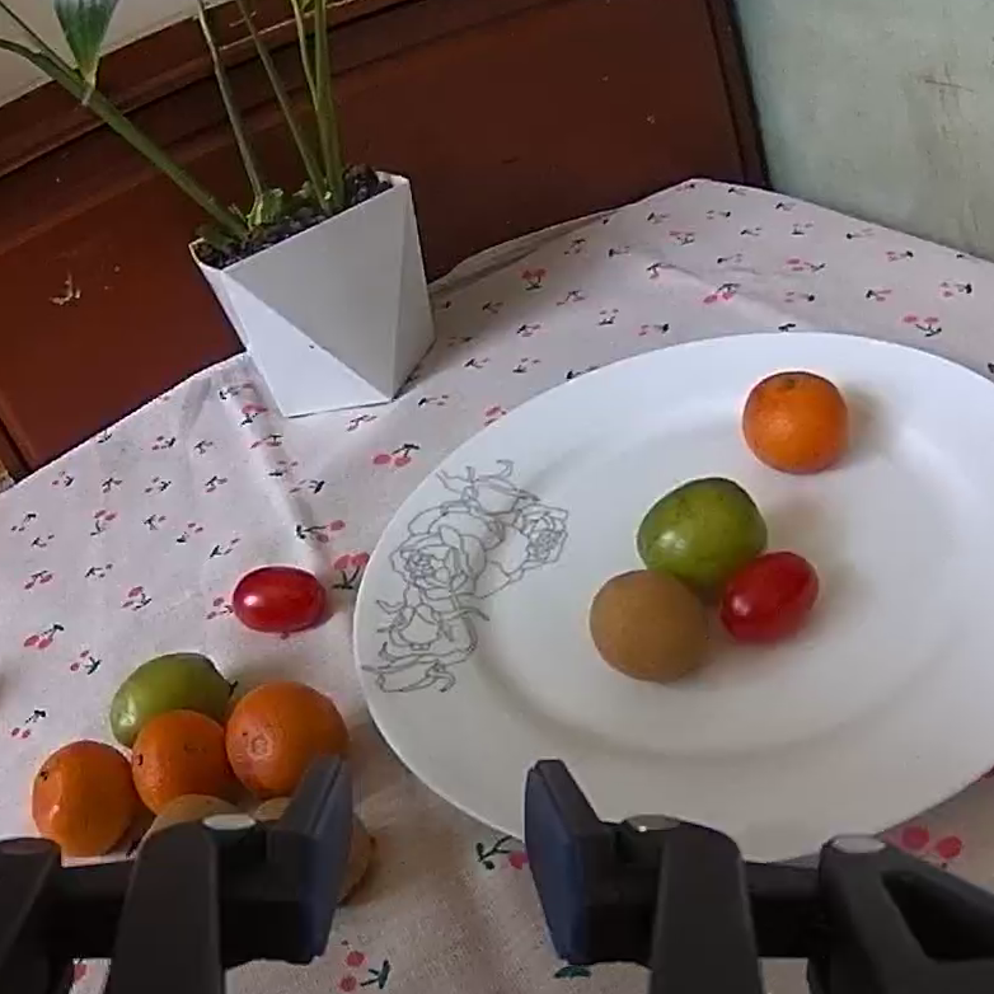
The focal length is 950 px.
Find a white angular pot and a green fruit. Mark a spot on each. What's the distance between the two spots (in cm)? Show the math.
White angular pot: pixel (331, 314), depth ≈ 37.2 cm
Green fruit: pixel (706, 526), depth ≈ 22.5 cm
Offset in the image plane ≈ 14.0 cm
Depth offset = 37.2 − 22.5 = 14.7 cm
Straight-line distance = √(offset in the image plane² + depth offset²) = √(14.0² + 14.7²) = 20.3 cm
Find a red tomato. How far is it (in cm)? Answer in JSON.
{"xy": [769, 595], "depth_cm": 21.4}
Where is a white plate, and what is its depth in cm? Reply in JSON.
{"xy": [952, 538], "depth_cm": 22.1}
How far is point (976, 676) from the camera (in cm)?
18.2
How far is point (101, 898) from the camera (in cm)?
8.5
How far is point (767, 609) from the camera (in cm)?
21.3
